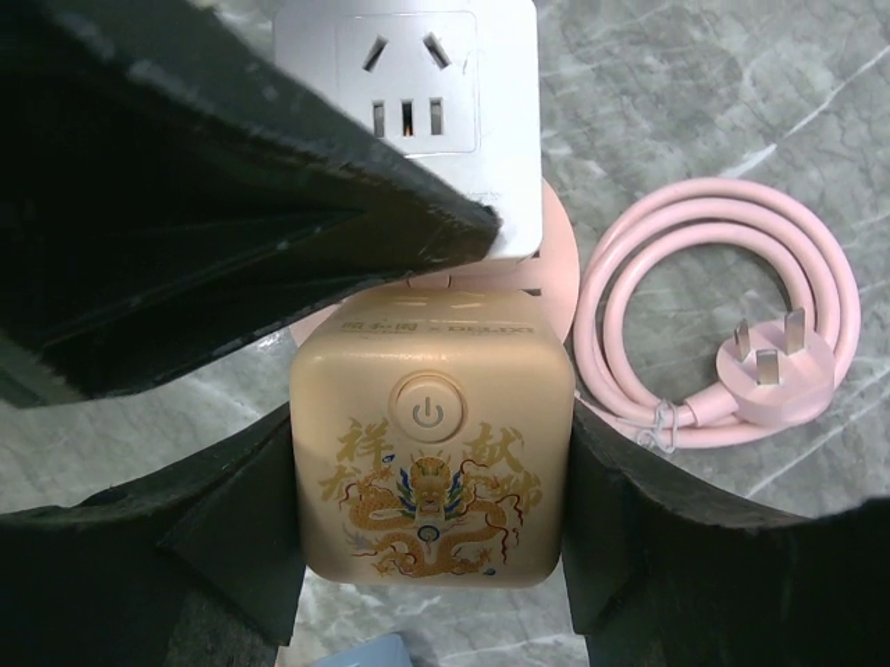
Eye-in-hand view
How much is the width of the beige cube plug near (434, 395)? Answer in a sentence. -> It measures about 0.054m.
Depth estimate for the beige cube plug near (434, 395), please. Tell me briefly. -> Roughly 0.103m.
